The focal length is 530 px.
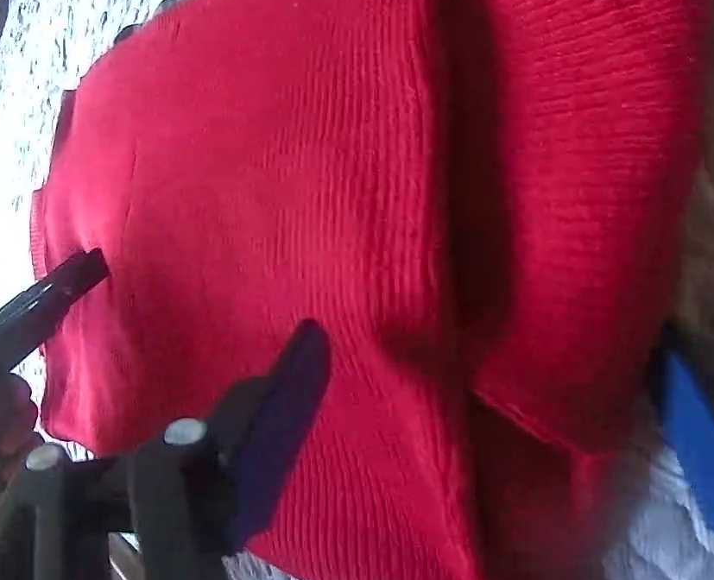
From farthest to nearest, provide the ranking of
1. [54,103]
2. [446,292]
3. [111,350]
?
[54,103] > [111,350] > [446,292]

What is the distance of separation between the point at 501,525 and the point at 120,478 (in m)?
0.10

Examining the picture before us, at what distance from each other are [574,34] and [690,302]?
2.60 inches

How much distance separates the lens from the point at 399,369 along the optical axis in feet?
0.42

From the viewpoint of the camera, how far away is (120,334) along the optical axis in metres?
0.28

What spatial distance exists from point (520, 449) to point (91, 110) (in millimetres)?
349

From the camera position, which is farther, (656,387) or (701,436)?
(656,387)

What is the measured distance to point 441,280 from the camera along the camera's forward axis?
123mm

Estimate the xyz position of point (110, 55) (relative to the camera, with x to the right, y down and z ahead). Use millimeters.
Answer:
(-182, -150, 318)

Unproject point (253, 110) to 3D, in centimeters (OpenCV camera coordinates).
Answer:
(-4.0, -6.3, 18.3)

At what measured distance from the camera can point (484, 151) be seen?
0.12 metres

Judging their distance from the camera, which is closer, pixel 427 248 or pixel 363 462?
pixel 427 248

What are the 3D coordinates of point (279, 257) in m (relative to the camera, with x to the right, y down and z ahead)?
(-0.026, -0.010, 0.173)

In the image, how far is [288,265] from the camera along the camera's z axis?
6.63 inches

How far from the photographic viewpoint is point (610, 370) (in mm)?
102

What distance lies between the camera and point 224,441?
0.09 meters

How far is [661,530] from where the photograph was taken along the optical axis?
10.9cm

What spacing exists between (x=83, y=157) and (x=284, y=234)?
0.25 metres

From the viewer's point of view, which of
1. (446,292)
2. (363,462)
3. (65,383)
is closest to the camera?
(446,292)

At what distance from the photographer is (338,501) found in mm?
166

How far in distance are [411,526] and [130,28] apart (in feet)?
1.14

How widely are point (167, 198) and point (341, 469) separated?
0.14m

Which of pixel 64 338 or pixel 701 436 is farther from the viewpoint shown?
pixel 64 338
